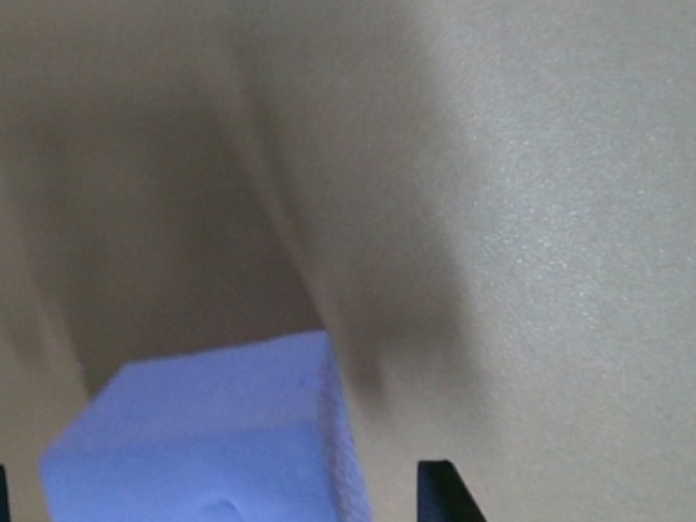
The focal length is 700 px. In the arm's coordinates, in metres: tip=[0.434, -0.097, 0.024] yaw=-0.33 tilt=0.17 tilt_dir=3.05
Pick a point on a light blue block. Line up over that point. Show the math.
Light blue block: at (207, 495)
Going straight down, the gripper lands at: (215, 474)
Offset right in the image: about 0.006 m
Offset up in the image: about 0.014 m (measured in the arm's xy plane; from this camera angle, the point appears below the landing spot)
Image right, in the arm's axes = (cos(yaw), sin(yaw)) = (cos(-0.33), sin(-0.33)) = (0.946, -0.324)
Image up, in the arm's axes = (-sin(yaw), cos(yaw)) = (0.324, 0.946)
Move = offset right * image right + offset up * image up = 0.006 * (0.946, -0.324) + 0.014 * (0.324, 0.946) = (0.010, 0.011) m
Target = tip + move = (0.434, -0.097) + (0.010, 0.011) = (0.444, -0.086) m
Length of the move = sqrt(0.010^2 + 0.011^2) = 0.015 m
Lined up before moving (within 0.02 m)? 0.015 < 0.02, so yes
